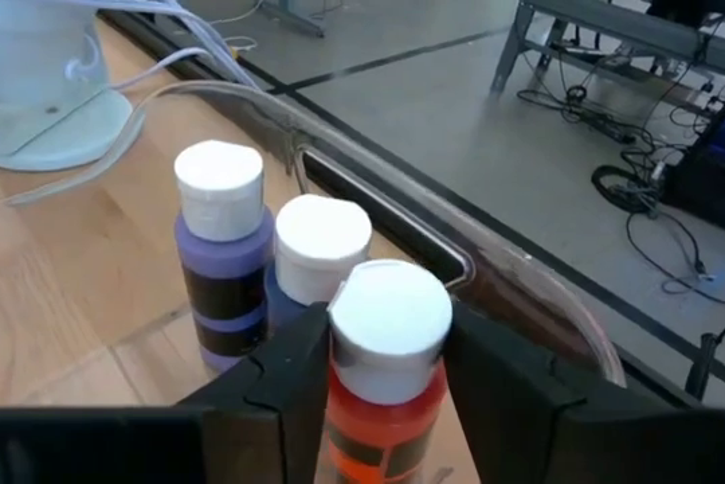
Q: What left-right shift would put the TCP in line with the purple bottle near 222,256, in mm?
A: Left by 47 mm
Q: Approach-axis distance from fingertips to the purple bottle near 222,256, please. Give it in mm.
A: 28 mm
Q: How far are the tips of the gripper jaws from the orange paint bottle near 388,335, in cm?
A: 1.9 cm
